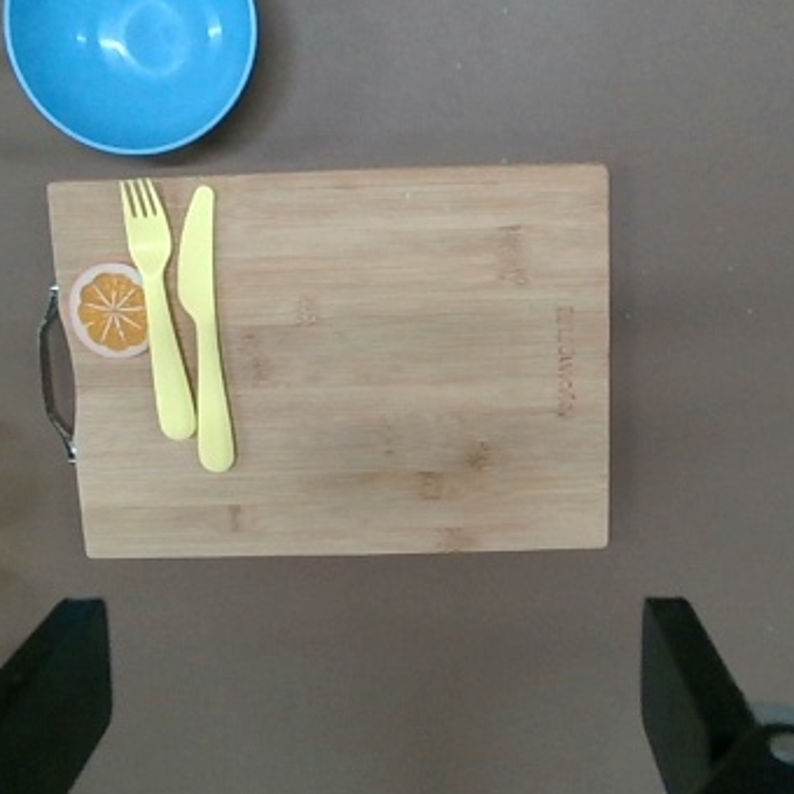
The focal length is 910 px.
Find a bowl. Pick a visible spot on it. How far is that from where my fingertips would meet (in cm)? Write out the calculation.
Where the fingertips would meet: pixel (378, 618), depth ~ 16.4 cm
Bowl: pixel (129, 8), depth ~ 50.8 cm
Forward = object depth - fingertip depth = 50.8 - 16.4 = 34.4 cm
Right of the fingertips ~ -16.2 cm
Down from the fingertips ~ -21.3 cm
Distance = sqrt(forward**2 + right**2 + down**2) = sqrt(34.4**2 + (-16.2)**2 + (-21.3)**2) = 43.6 cm
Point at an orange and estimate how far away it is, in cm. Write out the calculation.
Position in the image: (108, 307)
Edges: (100, 264), (114, 356)
Apparent span = sqrt((114 - 100)**2 + (356 - 264)**2) = 93 px
Actual span ~ 5.6 cm
Distance = focal length * actual span / apparent span = 910 * 5.6 / 93 = 54.8 cm
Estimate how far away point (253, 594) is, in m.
0.583
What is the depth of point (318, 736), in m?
0.598
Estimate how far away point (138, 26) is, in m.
0.511
